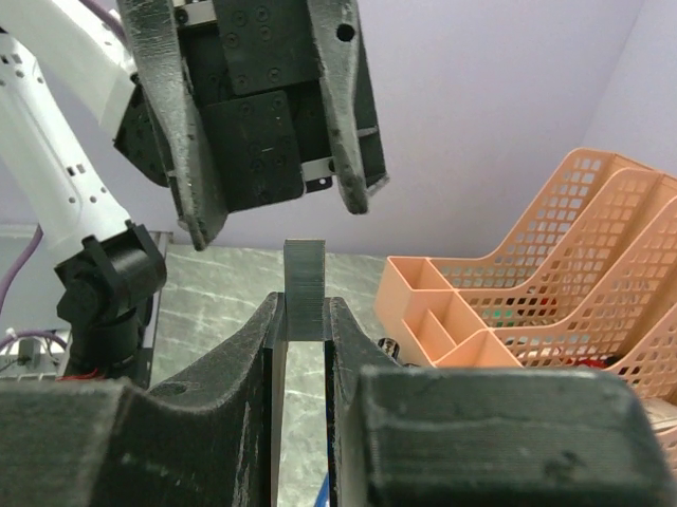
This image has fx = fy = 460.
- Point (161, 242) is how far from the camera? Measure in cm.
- approximately 71.2 centimeters
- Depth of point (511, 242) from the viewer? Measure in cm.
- approximately 69.8 centimeters
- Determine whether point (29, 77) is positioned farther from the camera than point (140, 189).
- nope
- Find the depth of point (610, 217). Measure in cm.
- approximately 63.0 centimeters
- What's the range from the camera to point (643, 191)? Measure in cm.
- approximately 62.3 centimeters
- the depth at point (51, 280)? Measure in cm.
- approximately 58.5 centimeters
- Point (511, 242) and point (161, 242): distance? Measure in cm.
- approximately 53.9 centimeters
